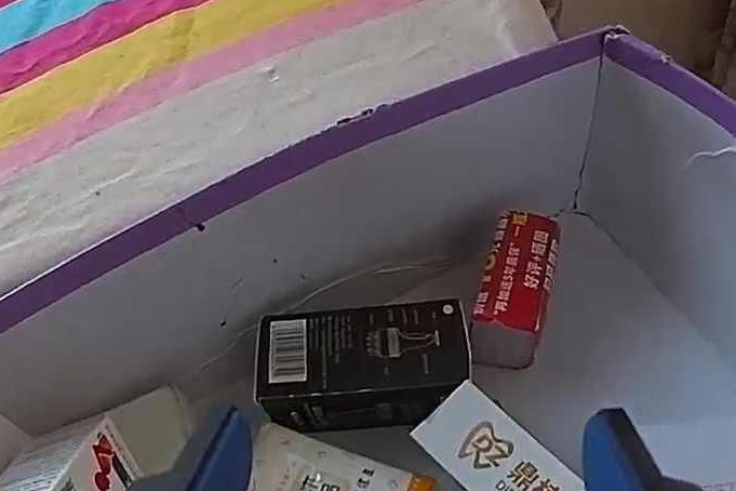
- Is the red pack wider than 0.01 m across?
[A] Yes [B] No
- A
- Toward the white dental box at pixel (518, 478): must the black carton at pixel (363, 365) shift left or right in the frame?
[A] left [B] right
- B
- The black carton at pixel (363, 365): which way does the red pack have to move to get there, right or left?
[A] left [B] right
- A
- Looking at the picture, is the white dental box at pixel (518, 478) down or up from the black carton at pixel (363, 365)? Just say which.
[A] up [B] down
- B
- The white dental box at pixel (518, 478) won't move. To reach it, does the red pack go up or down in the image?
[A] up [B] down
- B
